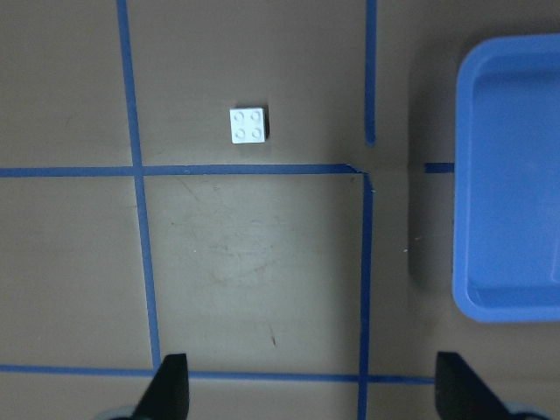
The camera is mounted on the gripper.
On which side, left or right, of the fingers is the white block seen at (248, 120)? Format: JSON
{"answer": "left"}
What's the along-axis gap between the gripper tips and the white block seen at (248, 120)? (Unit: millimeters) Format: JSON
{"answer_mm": 251}
